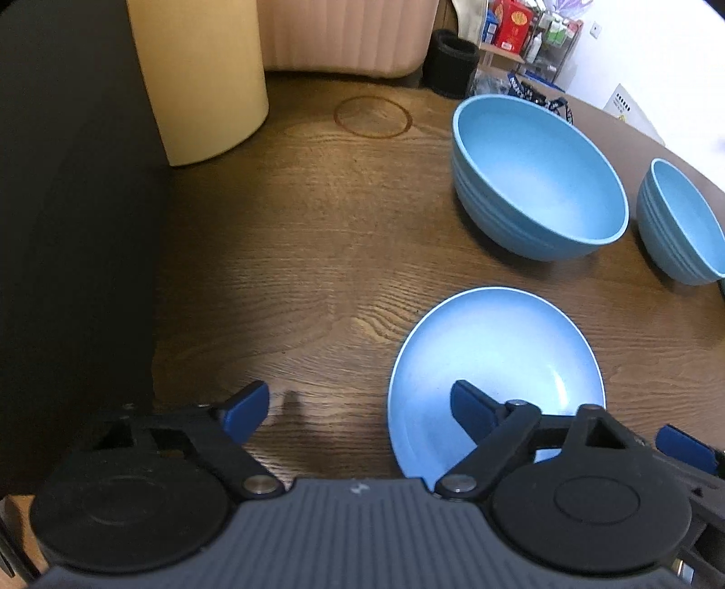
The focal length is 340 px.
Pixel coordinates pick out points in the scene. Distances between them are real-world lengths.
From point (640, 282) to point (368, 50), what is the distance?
37.2cm

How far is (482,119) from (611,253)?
18.3 cm

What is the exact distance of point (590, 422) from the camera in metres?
0.080

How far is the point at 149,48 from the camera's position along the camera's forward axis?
14.6 centimetres

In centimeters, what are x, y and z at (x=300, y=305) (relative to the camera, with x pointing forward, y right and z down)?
(21.7, -4.0, 0.3)

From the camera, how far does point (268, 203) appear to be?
24.8cm

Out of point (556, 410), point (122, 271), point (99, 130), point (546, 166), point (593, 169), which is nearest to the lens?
point (99, 130)

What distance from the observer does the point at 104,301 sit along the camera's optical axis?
0.141 meters

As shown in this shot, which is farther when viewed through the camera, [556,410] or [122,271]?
[556,410]

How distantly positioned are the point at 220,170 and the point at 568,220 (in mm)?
305

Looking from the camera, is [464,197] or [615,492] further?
[464,197]

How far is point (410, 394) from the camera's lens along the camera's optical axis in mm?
180

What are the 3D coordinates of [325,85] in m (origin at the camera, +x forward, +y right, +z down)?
(0.324, -0.042, -0.243)

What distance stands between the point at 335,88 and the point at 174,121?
18.8 cm

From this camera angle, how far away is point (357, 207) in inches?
9.95

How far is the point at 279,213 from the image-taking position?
0.245 metres

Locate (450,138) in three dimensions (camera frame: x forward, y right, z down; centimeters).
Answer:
(30.1, 8.8, -16.2)

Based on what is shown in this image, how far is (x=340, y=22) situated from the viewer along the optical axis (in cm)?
25.4

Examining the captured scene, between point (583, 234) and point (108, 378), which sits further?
point (583, 234)

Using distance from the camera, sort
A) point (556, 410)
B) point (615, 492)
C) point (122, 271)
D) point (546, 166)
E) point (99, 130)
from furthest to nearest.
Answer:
1. point (546, 166)
2. point (556, 410)
3. point (122, 271)
4. point (99, 130)
5. point (615, 492)

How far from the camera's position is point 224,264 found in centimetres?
22.4

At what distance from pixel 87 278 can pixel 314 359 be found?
13.9 centimetres

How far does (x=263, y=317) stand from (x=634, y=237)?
0.383 meters
